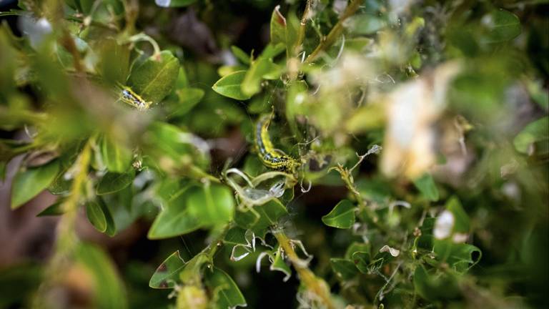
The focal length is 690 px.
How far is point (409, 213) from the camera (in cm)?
29.3
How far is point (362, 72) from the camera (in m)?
0.233
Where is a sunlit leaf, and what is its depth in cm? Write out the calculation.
Pixel: (32, 182)
Endpoints: (11, 199), (58, 162)
Size in pixels = sqrt((58 - 11)**2 + (199 - 162)**2) = 60 px
Physical size ~ 1.8 cm
Depth = focal length * physical size / size in pixels = 690 * 1.8 / 60 = 20.7 cm
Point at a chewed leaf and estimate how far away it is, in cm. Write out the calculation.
Pixel: (155, 76)
Endpoints: (136, 93), (176, 58)
Size in pixels = sqrt((176 - 136)**2 + (93 - 58)**2) = 53 px
Physical size ~ 1.8 cm
Depth = focal length * physical size / size in pixels = 690 * 1.8 / 53 = 23.4 cm
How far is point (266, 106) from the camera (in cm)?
25.6
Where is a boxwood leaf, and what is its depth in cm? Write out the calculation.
Pixel: (174, 219)
Endpoints: (149, 238), (188, 209)
Size in pixels = sqrt((188 - 149)**2 + (238 - 209)**2) = 49 px
Physical size ~ 1.4 cm
Depth = focal length * physical size / size in pixels = 690 * 1.4 / 49 = 19.7 cm
